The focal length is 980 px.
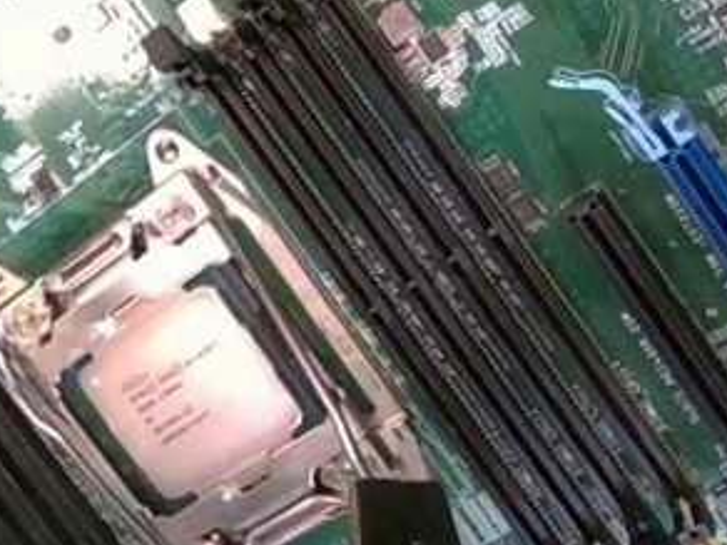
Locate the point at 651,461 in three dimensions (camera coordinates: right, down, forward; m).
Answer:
(0.059, 0.039, 0.207)

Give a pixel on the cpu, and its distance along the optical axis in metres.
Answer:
(175, 389), 0.220 metres

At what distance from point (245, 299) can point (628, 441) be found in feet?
0.28

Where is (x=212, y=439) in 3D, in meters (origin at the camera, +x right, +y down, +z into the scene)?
(-0.034, 0.038, 0.222)

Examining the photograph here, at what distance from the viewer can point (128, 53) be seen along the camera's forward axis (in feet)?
0.69

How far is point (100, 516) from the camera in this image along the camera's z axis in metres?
0.24

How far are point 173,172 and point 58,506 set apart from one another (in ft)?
0.30

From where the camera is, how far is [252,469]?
22.3cm

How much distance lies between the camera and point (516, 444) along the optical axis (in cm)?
21.2

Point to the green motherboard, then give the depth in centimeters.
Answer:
(347, 6), 19.6 centimeters

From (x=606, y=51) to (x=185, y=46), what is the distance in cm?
8.3

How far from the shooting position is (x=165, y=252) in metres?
0.21

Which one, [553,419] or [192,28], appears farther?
[553,419]

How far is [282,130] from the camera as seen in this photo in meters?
0.20

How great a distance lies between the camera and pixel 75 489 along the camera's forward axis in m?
0.24

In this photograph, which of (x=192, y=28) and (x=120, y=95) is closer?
(x=192, y=28)

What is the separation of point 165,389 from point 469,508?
2.89 inches

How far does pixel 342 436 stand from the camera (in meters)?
0.22
